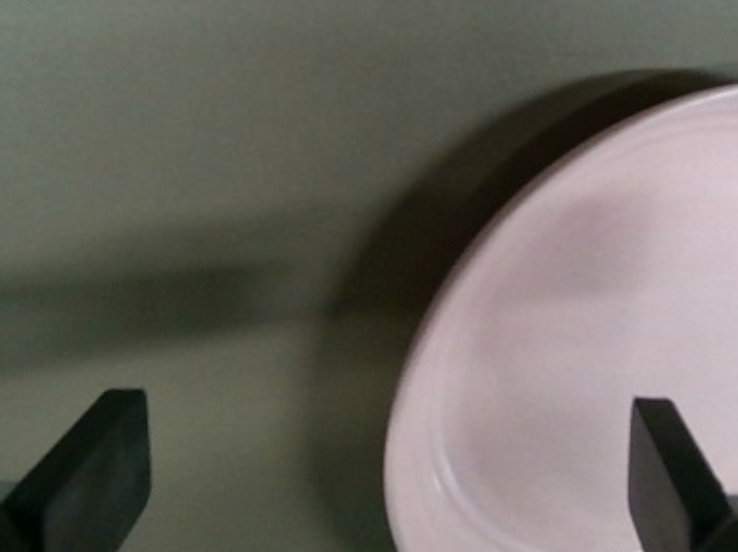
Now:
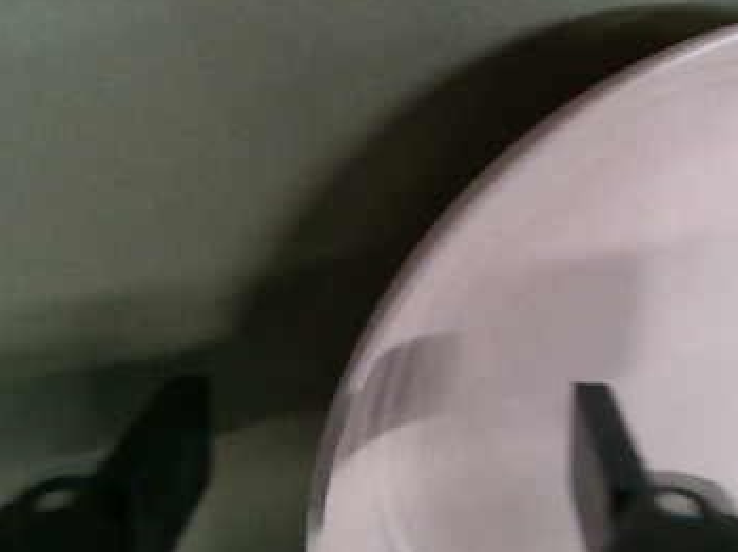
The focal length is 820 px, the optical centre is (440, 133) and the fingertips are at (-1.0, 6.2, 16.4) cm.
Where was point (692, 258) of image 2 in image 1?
[680, 260]
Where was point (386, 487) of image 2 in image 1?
[438, 420]
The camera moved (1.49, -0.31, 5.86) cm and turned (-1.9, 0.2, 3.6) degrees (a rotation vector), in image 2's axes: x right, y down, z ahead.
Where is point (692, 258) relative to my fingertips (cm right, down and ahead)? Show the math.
Same point in image 1: (680, 260)
Lens distortion: small
With the camera's turn undone = (680, 260) rotated by (1.9, -0.2, -3.6) degrees = (682, 217)
Disparity in y = 217 - 258 = -41 px
Pixels from centre = 217 - 133 = 84 px
Depth = (focal length * move down - pixels from centre * move ahead) / disparity = (820 * (-0.31) - 84 * 5.86) / (-41) = (-254.2 - 492.24) / (-41) = -746.44 / (-41) = 18.2 cm
Right of the camera = (x - centre x) * depth / focal length = (692 - 440) * 18.2 / 820 = 5.6 cm
Down from the camera = (y - centre y) * depth / focal length = (258 - 133) * 18.2 / 820 = 2.8 cm
From the fingertips = (right, down, depth) - fingertips = (5.6, 2.8, 18.2) - (-1.0, 6.2, 16.4) = (6.6, -3.4, 1.8) cm
Between the fingers? no
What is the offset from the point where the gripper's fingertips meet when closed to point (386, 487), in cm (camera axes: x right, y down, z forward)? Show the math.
Same point in image 1: (438, 420)
Lens distortion: small
With the camera's turn undone = (438, 420) rotated by (1.9, -0.2, -3.6) degrees = (452, 389)
Disparity in y = 389 - 487 = -98 px
Pixels from centre = 389 - 133 = 256 px
Depth = (focal length * move down - pixels from centre * move ahead) / disparity = (820 * (-0.31) - 256 * 5.86) / (-98) = (-254.2 - 1500.16) / (-98) = -1754.36 / (-98) = 17.9 cm
Right of the camera = (x - centre x) * depth / focal length = (386 - 440) * 17.9 / 820 = -1.2 cm
Down from the camera = (y - centre y) * depth / focal length = (487 - 133) * 17.9 / 820 = 7.7 cm
From the fingertips = (right, down, depth) - fingertips = (-1.2, 7.7, 17.9) - (-1.0, 6.2, 16.4) = (-0.2, 1.5, 1.5) cm
Between the fingers? maybe
